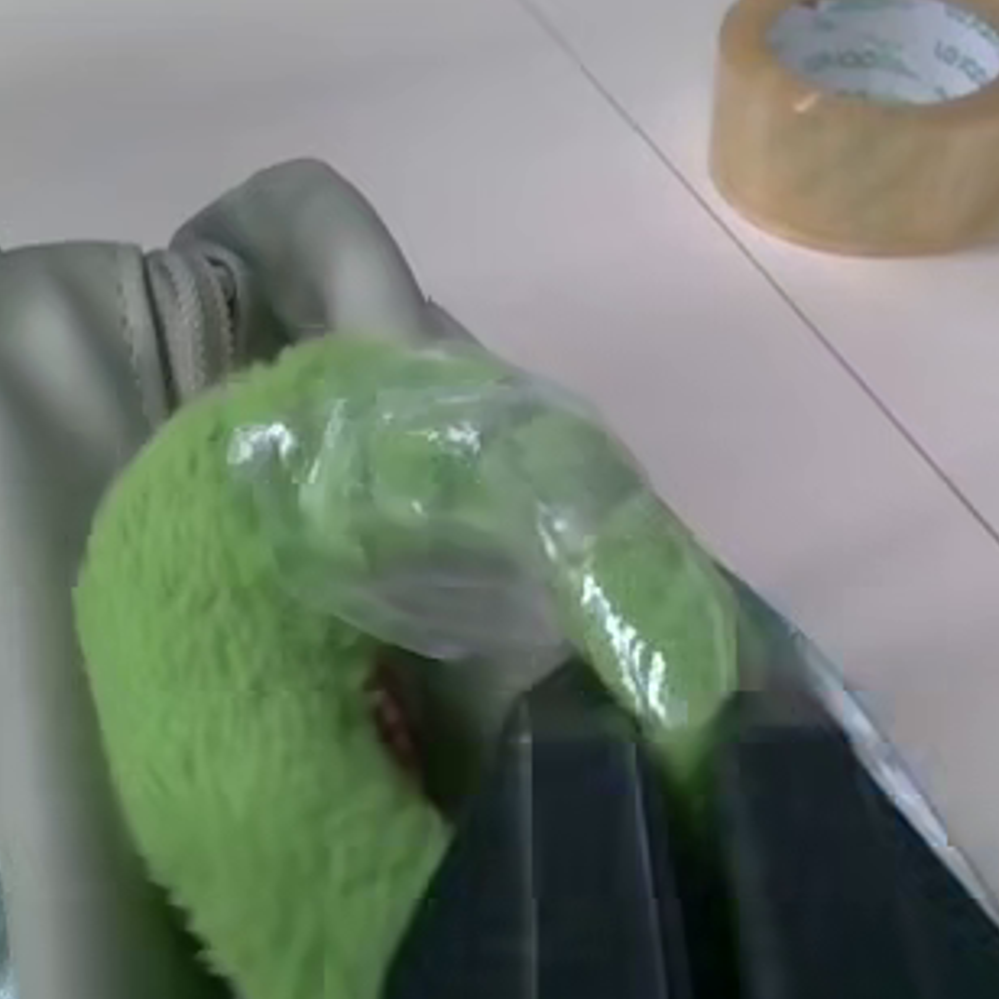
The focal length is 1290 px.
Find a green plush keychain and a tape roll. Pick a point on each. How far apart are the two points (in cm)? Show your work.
Green plush keychain: pixel (355, 468), depth ≈ 9.8 cm
Tape roll: pixel (838, 63), depth ≈ 41.8 cm
Offset across the image ≈ 21.1 cm
Depth offset = 41.8 - 9.8 = 32.0 cm
Straight-line distance = sqrt(offset across the image^2 + depth offset^2) = sqrt(21.1^2 + 32.0^2) = 38.3 cm
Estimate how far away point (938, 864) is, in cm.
6.7
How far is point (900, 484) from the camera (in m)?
0.350
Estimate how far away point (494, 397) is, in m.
0.099
